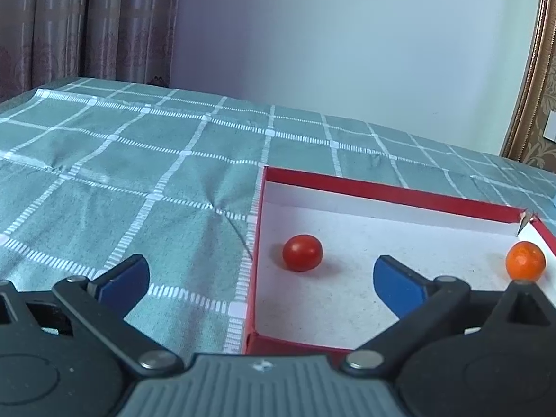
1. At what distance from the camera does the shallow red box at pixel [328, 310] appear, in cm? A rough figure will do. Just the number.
22
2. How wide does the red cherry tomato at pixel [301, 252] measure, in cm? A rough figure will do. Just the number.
3
